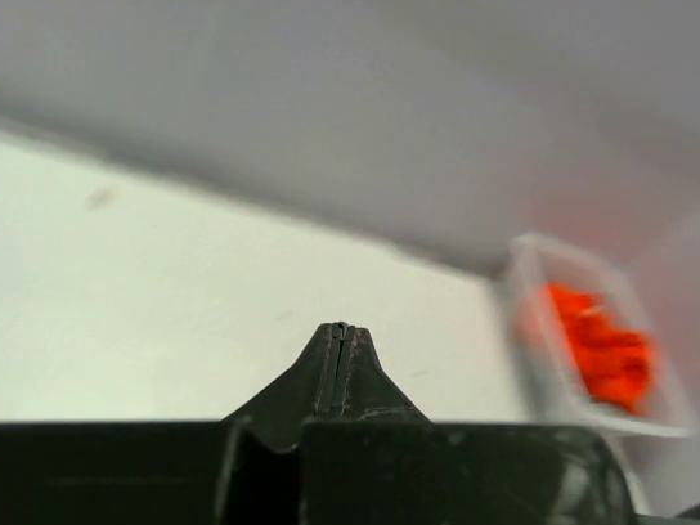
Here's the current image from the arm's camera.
Taking depth into account, the surface at column 312, row 71 and the surface at column 31, row 399 are 46.1cm apart.
From the lens, the surface at column 312, row 71 is about 62.1cm away.
The segment joining the surface at column 609, row 386 and the surface at column 254, row 98 has a length of 66.9cm.
The photo places the surface at column 31, row 399 at a depth of 45.8cm.
Judging by eye, the surface at column 609, row 386 is 76.5cm from the camera.
